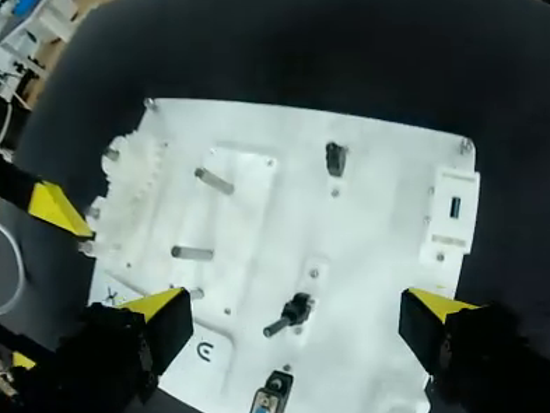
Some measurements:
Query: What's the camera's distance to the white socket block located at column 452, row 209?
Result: Depth: 5.6 in.
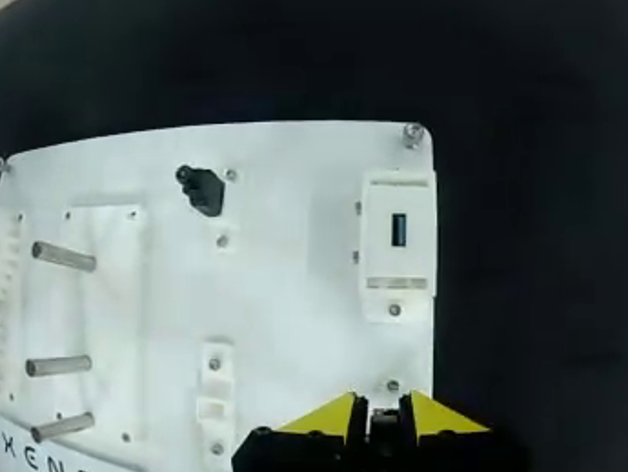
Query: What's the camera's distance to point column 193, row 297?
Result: Depth: 6.5 in.
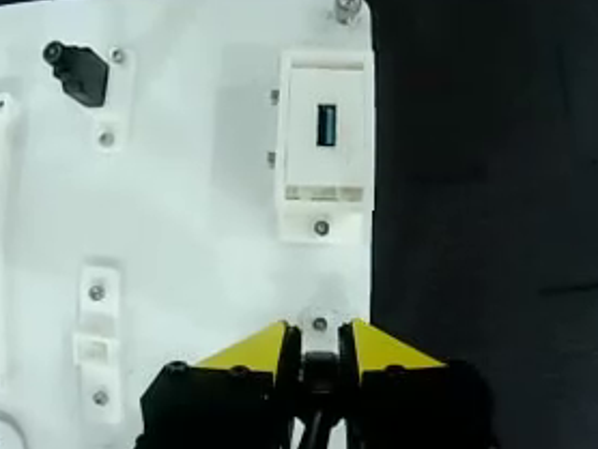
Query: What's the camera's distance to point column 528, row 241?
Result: Depth: 6.1 in.
